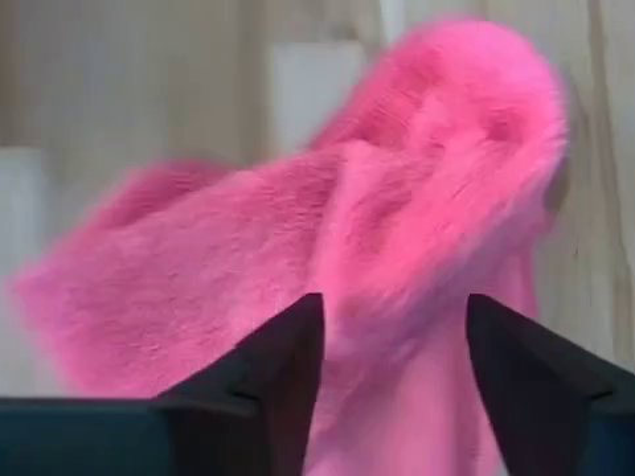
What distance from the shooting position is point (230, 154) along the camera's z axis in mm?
162

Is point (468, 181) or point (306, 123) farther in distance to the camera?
point (306, 123)

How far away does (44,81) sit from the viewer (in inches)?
6.26

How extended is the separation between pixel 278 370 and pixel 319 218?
0.09 meters

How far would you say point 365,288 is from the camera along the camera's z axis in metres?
0.13

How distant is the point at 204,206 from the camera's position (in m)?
0.15

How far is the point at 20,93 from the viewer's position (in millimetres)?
159

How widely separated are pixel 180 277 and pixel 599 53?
0.617ft

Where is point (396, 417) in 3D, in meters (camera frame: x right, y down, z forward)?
(0.028, 0.065, 0.151)

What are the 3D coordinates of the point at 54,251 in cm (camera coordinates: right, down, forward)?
(-9.1, 0.5, 15.9)

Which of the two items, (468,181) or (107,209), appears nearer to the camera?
(468,181)

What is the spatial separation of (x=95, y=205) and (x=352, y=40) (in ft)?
0.37

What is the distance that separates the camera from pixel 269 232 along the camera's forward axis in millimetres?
148

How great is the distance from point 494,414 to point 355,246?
0.07 meters

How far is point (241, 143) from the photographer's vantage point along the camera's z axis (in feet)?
0.53

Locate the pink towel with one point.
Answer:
[390, 329]

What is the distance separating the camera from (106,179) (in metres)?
0.16
